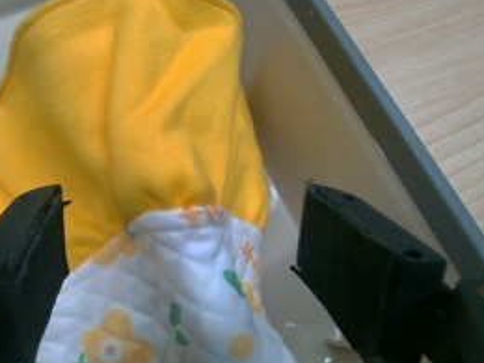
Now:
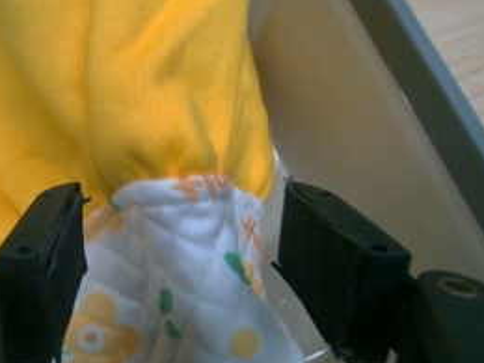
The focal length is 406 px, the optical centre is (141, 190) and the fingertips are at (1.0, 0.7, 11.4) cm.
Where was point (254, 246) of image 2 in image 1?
[252, 268]
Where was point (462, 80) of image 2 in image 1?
[440, 118]
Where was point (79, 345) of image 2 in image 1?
[99, 357]
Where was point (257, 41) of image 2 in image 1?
[251, 92]
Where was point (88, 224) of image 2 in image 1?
[107, 249]
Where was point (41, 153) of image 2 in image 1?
[67, 190]
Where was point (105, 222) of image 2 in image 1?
[121, 248]
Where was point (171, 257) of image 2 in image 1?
[178, 274]
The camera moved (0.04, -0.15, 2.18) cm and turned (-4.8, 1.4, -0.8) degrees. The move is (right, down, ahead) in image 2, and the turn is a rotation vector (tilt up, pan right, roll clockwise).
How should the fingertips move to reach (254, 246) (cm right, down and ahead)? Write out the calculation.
Same point in image 1: (252, 268)
Lens distortion: small
Corrected for the turn = (252, 268) rotated by (4.8, -1.4, 0.8) degrees = (239, 234)
Parallax in x = 239 - 254 = -15 px
Pixels from centre = 239 - 141 = 98 px
Depth = (focal length · move right - pixels from centre · move ahead) / parallax = (406 · 0.04 - 98 · 2.18) / (-15) = (16.24 - 213.64) / (-15) = -197.4 / (-15) = 13.2 cm
Right of the camera = (x - centre x) · depth / focal length = (254 - 141) · 13.2 / 406 = 3.7 cm
Down from the camera = (y - centre y) · depth / focal length = (246 - 190) · 13.2 / 406 = 1.8 cm
Offset = (right, down, depth) - fingertips = (3.7, 1.8, 13.2) - (1.0, 0.7, 11.4) = (2.7, 1.1, 1.8) cm
Would the fingertips close on that exact spot? maybe
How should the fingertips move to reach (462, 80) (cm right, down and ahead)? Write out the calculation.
Same point in image 1: (440, 118)
Lens distortion: small
Corrected for the turn = (440, 118) rotated by (4.8, -1.4, 0.8) degrees = (431, 88)
Parallax in x = 431 - 462 = -31 px
Pixels from centre = 431 - 141 = 290 px
Depth = (focal length · move right - pixels from centre · move ahead) / parallax = (406 · 0.04 - 290 · 2.18) / (-31) = (16.24 - 632.2) / (-31) = -615.96 / (-31) = 19.9 cm
Right of the camera ≈ 15.9 cm
Down from the camera ≈ -5.4 cm
Offset = (right, down, depth) - fingertips = (15.9, -5.4, 19.9) - (1.0, 0.7, 11.4) = (14.9, -6.1, 8.5) cm
Would the fingertips close on that exact spot? no
